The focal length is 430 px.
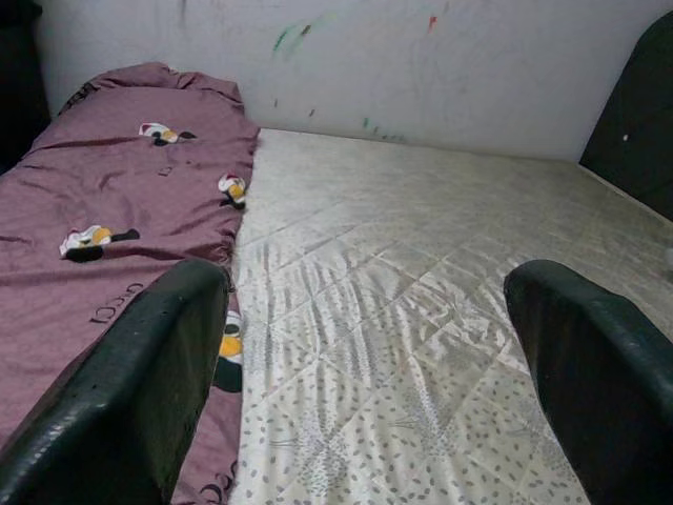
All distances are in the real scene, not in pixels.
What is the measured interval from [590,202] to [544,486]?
1.052 meters

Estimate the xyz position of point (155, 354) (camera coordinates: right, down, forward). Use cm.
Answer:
(-2.7, 1.6, 6.4)

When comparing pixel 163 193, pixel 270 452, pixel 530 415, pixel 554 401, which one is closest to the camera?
pixel 554 401

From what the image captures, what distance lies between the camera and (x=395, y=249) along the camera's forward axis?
880 mm

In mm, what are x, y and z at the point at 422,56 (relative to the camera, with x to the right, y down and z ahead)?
(275, -614, 1368)

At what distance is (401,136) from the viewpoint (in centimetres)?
149.3

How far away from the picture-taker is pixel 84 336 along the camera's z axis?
0.541 m

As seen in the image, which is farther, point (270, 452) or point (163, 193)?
point (163, 193)

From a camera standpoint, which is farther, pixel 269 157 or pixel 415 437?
pixel 269 157

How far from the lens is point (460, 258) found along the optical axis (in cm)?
89.2

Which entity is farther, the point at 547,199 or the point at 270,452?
the point at 547,199

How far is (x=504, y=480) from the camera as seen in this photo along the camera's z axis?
0.492m

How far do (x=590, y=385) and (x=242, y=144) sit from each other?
1143 mm

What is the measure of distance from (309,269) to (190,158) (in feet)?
1.501

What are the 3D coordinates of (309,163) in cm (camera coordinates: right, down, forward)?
(-7.4, -23.6, 119.6)

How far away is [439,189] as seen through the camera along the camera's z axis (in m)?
1.191

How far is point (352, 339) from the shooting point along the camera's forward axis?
0.648 metres

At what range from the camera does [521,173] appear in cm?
142.9

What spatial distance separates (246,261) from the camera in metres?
0.771

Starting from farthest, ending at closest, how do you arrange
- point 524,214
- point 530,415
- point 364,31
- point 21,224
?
point 364,31, point 524,214, point 21,224, point 530,415

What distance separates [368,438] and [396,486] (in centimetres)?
6.2

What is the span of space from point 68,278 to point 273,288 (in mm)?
301

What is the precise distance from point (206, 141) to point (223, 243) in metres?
0.504
